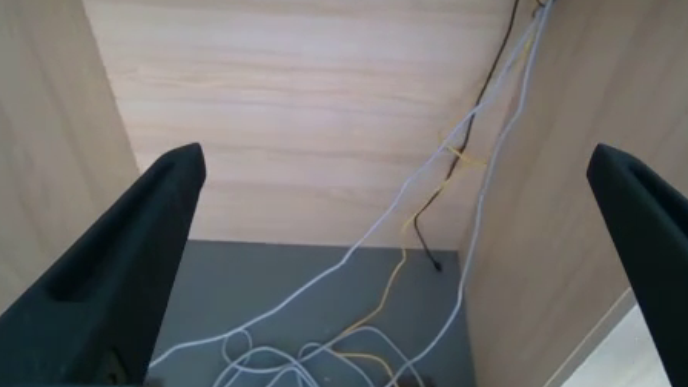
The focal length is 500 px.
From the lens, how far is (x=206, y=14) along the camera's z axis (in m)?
0.85

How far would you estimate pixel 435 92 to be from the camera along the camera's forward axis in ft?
3.13

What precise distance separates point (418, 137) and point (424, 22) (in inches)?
9.78

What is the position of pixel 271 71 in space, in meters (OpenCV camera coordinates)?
(-0.129, -0.212, 0.931)

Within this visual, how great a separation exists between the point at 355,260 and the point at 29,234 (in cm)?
69.7

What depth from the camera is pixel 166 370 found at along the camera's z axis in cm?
109.6

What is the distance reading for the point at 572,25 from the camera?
73.4 centimetres

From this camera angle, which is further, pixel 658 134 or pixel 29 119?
pixel 29 119

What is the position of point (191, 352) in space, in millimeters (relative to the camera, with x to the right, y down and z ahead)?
(-319, 334, 1121)

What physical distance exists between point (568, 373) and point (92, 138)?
831 millimetres

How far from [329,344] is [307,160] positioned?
0.40m

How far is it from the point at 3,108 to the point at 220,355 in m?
0.65

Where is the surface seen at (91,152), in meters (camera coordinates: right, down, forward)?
(-0.428, -0.068, 0.908)

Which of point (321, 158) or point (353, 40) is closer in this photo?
point (353, 40)

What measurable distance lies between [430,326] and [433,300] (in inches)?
2.51

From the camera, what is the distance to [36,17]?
0.74 metres

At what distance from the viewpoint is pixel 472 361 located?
112.8 cm

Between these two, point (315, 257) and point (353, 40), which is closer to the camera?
point (353, 40)

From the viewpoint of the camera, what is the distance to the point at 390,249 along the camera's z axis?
50.55 inches

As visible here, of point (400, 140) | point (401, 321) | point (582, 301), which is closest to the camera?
point (582, 301)

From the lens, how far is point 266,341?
3.733 ft

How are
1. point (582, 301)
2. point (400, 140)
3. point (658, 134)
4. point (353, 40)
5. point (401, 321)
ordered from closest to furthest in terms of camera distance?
point (658, 134)
point (582, 301)
point (353, 40)
point (400, 140)
point (401, 321)

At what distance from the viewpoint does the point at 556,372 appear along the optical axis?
746 mm
